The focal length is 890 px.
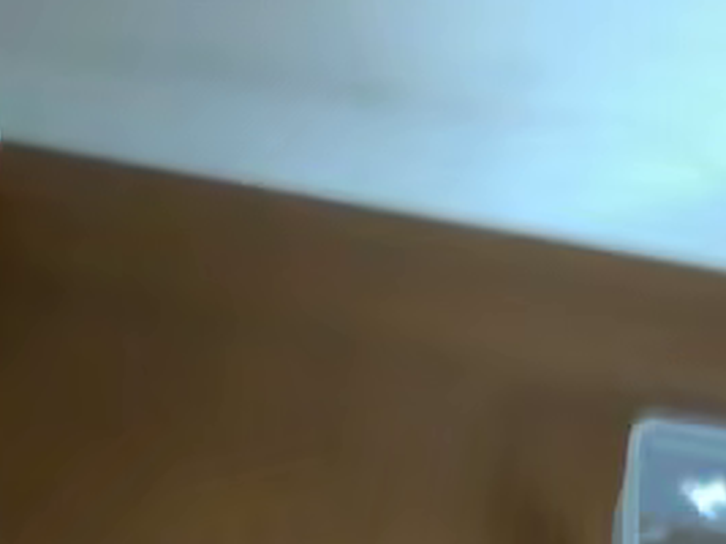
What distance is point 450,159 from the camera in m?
0.80

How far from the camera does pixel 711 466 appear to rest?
0.58 meters

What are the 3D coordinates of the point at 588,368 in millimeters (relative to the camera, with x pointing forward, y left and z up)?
(722, -182, -77)

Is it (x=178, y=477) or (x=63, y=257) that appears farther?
(x=63, y=257)

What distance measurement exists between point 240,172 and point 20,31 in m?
0.25

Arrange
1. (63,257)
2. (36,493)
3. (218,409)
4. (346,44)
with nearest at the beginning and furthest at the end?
(36,493)
(218,409)
(346,44)
(63,257)

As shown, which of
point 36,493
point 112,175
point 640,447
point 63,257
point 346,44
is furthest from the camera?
point 112,175

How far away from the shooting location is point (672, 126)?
2.356 feet

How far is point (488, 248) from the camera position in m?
0.81

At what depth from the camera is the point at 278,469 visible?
2.140 feet

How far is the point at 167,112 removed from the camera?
841mm

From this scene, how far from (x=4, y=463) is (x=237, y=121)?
36.2 cm

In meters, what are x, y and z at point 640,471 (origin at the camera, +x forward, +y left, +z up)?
(0.551, -0.170, -0.122)

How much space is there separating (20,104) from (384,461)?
52.4 cm

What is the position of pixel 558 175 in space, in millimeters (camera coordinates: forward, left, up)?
(781, -173, 86)

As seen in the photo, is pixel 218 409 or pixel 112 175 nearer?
pixel 218 409

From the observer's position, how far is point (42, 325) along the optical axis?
73.8 cm

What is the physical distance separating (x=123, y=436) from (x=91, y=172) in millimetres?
314

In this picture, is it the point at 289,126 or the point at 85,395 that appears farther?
the point at 289,126

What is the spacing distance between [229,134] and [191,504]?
1.190ft

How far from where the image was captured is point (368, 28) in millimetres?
722

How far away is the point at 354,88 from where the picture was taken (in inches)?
30.22

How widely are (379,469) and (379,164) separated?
296mm
